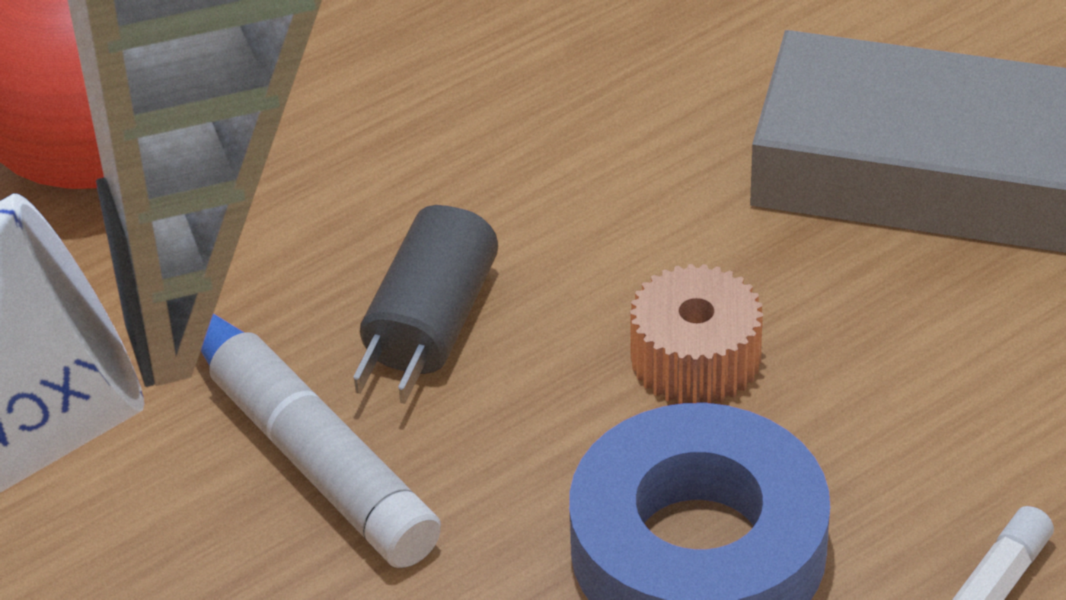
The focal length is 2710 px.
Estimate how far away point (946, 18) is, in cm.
83.5
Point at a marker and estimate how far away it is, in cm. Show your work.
Pixel: (320, 445)
Edges: (292, 461), (337, 417)
Size in the image = √((337 - 292)² + (461 - 417)²) = 63 px
Actual size ≈ 1.7 cm
Depth = focal length × actual size / size in the image = 2710 × 1.7 / 63 = 73.1 cm
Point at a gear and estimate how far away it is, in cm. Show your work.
Pixel: (696, 334)
Edges: (696, 268), (696, 403)
Size in the image = 403 - 268 = 135 px
Actual size ≈ 3.8 cm
Depth = focal length × actual size / size in the image = 2710 × 3.8 / 135 = 76.3 cm
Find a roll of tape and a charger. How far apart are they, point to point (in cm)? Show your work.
Roll of tape: pixel (699, 469), depth ≈ 69.5 cm
Charger: pixel (426, 294), depth ≈ 72.8 cm
Offset across the image ≈ 8.4 cm
Depth offset = 72.8 - 69.5 = 3.3 cm
Total distance = √(offset across the image² + depth offset²) = √(8.4² + 3.3²) = 9.0 cm
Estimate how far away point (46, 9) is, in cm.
74.6
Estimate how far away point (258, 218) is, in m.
0.783
